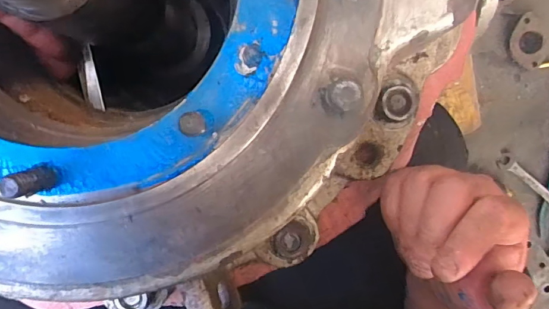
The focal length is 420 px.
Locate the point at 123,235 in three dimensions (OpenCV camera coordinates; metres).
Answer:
(-0.081, 0.044, 0.229)

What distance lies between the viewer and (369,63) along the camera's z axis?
0.711ft

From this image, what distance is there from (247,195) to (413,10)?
0.429 feet

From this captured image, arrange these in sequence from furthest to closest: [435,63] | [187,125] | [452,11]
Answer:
[435,63] > [452,11] > [187,125]

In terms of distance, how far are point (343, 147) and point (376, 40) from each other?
0.193 ft

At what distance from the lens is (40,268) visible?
23.2 cm

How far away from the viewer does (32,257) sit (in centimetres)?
23.1

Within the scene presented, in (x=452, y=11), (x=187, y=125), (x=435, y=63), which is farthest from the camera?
(x=435, y=63)

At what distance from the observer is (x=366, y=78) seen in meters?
0.217

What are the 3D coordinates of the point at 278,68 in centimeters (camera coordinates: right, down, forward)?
(0.2, -4.4, 21.5)

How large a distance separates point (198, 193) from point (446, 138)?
0.884 feet

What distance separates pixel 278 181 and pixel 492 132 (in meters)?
0.794

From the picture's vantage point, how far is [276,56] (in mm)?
217

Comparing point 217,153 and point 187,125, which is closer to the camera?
point 187,125

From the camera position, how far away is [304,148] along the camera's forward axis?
0.222m

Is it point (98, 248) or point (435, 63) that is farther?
point (435, 63)

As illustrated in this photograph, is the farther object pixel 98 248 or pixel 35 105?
pixel 35 105

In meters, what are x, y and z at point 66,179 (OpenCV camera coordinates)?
(-0.110, 0.013, 0.226)

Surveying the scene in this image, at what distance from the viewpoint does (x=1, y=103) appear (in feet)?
0.884

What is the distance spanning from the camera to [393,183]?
10.92 inches

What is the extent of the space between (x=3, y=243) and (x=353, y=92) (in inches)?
7.87

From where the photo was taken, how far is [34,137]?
0.264 m

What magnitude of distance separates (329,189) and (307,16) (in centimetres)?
13.4
